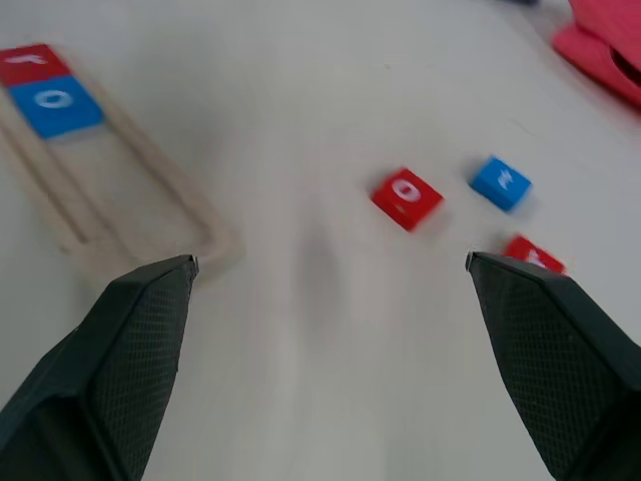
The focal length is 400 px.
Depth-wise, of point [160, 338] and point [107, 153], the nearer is point [160, 338].
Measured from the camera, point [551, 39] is 41 cm away.
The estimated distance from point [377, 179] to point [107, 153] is 14 cm.
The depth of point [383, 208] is 22 cm.
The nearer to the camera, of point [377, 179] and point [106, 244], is point [106, 244].
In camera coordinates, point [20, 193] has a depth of 17 cm.
